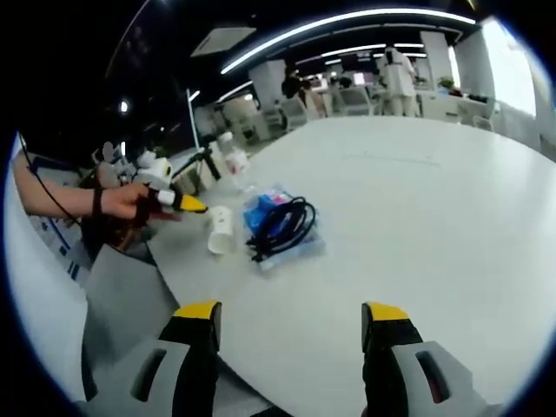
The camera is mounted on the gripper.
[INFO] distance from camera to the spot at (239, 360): 17.3 centimeters.
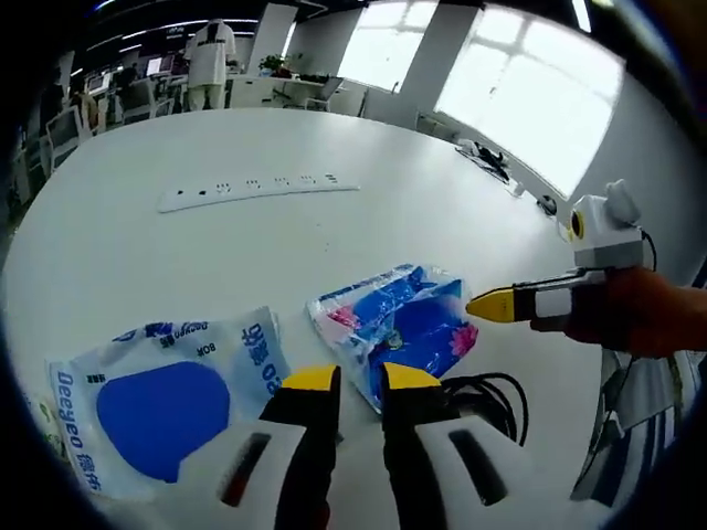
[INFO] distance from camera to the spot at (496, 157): 119.9 centimeters.
